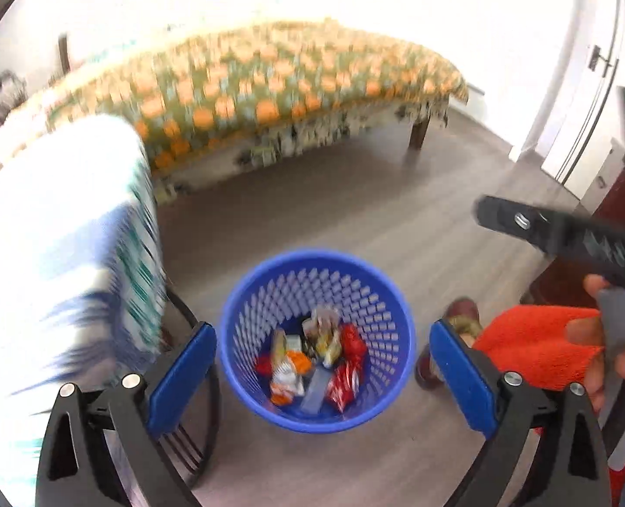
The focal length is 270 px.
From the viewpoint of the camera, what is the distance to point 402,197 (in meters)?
0.879

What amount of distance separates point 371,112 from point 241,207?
1.698ft

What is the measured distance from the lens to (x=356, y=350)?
18.40 inches

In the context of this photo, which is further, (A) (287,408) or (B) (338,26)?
(B) (338,26)

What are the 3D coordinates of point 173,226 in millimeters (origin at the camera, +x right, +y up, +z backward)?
(-433, 82, -744)

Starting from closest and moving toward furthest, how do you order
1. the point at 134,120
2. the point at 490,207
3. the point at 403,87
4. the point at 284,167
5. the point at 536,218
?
the point at 536,218, the point at 490,207, the point at 134,120, the point at 403,87, the point at 284,167

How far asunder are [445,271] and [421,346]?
249mm

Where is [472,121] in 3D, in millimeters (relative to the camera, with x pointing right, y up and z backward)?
(1036, 870, -1356)

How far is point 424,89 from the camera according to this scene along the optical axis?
692 millimetres

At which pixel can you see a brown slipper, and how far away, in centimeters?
[461,313], 55.2 centimeters

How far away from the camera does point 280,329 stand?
19.67 inches

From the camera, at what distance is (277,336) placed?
490 mm

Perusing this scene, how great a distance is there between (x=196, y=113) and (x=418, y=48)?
2.821 feet

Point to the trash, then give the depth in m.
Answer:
(313,367), 0.468 m

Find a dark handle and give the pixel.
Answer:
(594, 57)

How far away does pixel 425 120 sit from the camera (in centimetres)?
99.3

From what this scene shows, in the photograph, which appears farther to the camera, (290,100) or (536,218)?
(290,100)

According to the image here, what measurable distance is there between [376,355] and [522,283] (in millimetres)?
646

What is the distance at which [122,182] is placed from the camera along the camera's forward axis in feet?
0.558

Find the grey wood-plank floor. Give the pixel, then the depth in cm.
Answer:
(367, 204), 84.1 cm

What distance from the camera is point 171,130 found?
41.6cm
